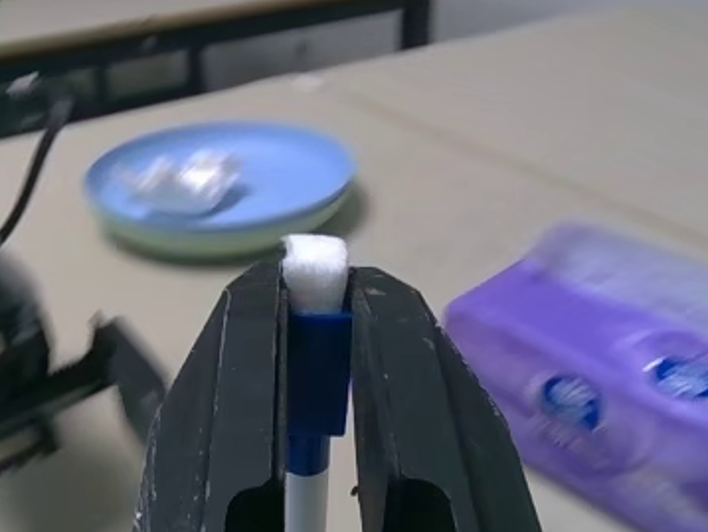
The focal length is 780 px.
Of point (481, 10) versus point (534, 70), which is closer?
point (534, 70)

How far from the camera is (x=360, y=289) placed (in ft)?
0.374

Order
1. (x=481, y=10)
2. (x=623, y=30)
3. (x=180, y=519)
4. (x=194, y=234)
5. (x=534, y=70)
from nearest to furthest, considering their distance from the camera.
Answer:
(x=180, y=519) → (x=194, y=234) → (x=534, y=70) → (x=623, y=30) → (x=481, y=10)

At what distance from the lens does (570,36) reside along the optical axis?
1.069 meters

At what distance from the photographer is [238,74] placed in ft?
7.626

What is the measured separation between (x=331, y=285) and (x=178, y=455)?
4.1cm

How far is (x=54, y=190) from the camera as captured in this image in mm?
605

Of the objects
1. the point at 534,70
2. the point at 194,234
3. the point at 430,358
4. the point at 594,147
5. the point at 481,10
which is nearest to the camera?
the point at 430,358

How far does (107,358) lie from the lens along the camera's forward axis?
0.266 m

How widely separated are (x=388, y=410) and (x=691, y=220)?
20.93 inches

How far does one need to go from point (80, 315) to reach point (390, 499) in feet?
1.309

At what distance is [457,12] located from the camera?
1784mm

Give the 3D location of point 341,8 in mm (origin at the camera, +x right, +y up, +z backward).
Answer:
(-25, 493, -1495)

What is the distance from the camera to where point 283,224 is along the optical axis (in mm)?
495

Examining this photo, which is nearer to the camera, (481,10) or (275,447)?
(275,447)

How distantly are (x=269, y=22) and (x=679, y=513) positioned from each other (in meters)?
1.253

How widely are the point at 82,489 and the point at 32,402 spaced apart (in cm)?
8.6

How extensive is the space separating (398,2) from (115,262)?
1233mm

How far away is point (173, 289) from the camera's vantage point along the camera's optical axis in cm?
47.6

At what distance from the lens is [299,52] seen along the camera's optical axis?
232.5 centimetres

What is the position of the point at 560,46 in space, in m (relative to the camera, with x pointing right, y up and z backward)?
(0.257, 0.278, -1.024)

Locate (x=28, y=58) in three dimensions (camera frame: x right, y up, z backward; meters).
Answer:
(-0.509, 0.327, -1.161)
